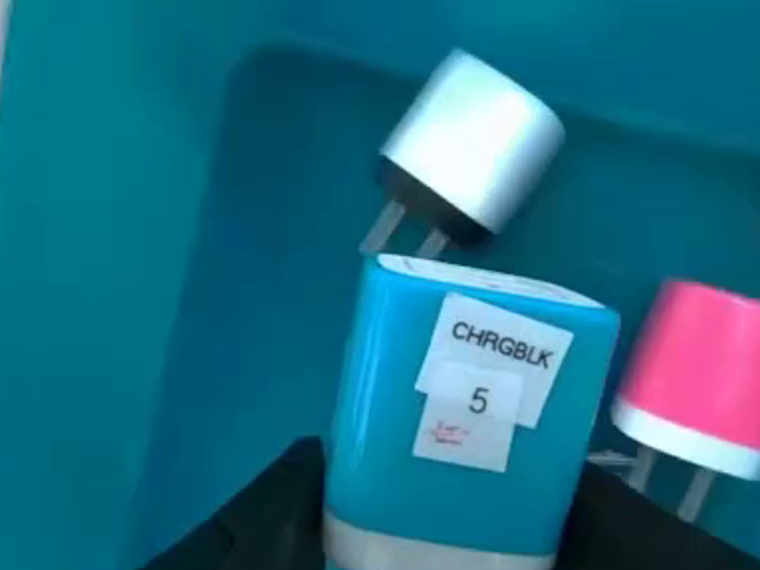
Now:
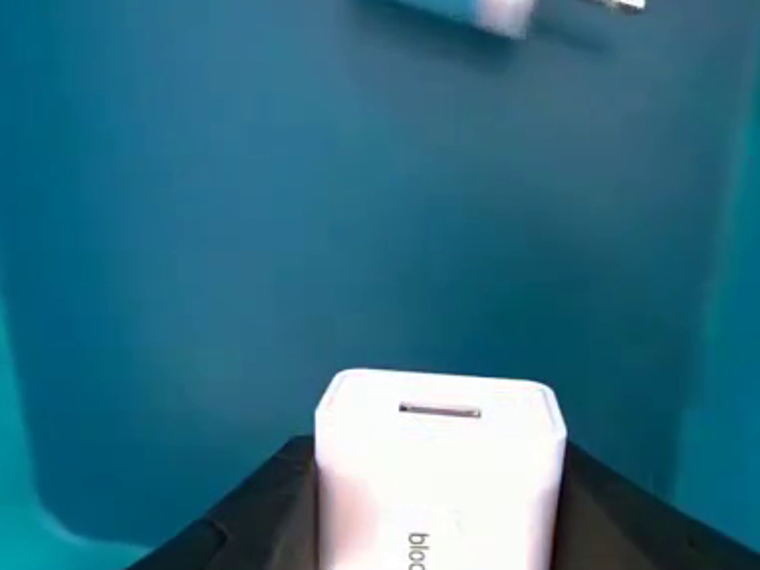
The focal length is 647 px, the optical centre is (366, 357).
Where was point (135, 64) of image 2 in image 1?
[296, 431]
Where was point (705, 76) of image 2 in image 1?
out of view
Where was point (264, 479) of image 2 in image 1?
on the gripper
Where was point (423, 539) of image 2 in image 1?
out of view
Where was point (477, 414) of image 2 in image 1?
out of view
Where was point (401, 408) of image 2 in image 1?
out of view
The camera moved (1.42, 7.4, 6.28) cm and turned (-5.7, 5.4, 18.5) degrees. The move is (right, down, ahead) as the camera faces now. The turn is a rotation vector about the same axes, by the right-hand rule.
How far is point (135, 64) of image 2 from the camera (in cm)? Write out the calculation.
In image 1: (296, 431)
Lens distortion: small
With the camera's turn undone = (296, 431) rotated by (5.7, -5.4, -18.5) degrees = (252, 396)
Parallax in y = 396 - 64 = 332 px
Pixels from centre = 396 - 357 = 39 px
Depth = (focal length × move down - pixels from centre × move ahead) / parallax = (647 × 7.4 - 39 × 6.28) / 332 = (4787.8 - 244.92) / 332 = 4542.88 / 332 = 13.7 cm
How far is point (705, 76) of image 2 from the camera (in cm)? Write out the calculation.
In image 1: out of view, so can't triangulate
Depth by eye ≈ 11.5 cm
